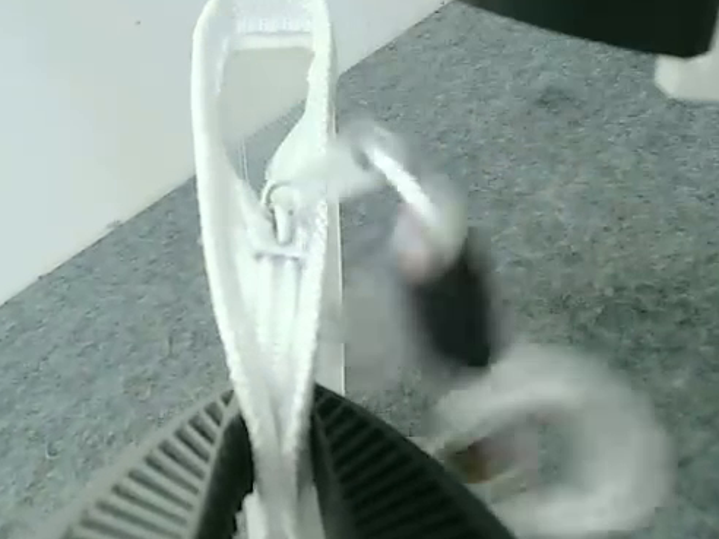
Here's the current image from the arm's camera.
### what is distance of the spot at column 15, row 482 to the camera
Close to 31.2 cm.

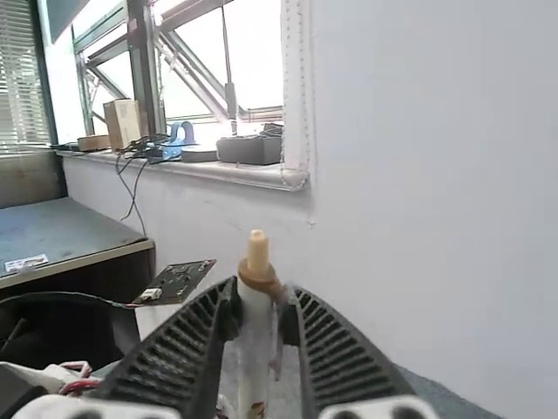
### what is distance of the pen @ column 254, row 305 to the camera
Close to 12.0 cm.

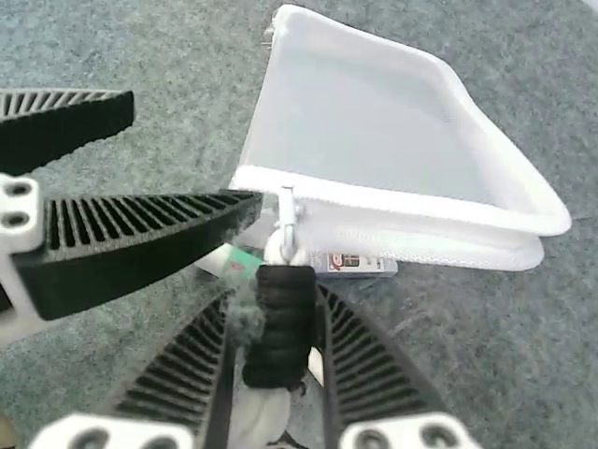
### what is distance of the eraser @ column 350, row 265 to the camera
Close to 24.9 cm.

